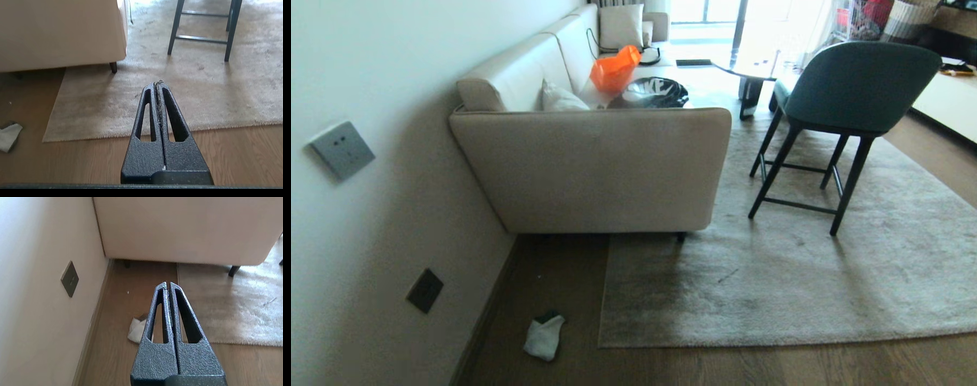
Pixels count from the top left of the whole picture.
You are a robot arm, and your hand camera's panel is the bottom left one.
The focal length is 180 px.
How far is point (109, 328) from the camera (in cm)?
85.5
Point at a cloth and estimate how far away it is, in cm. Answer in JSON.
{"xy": [137, 330], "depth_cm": 80.4}
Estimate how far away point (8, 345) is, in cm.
32.3
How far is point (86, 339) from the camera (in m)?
0.74
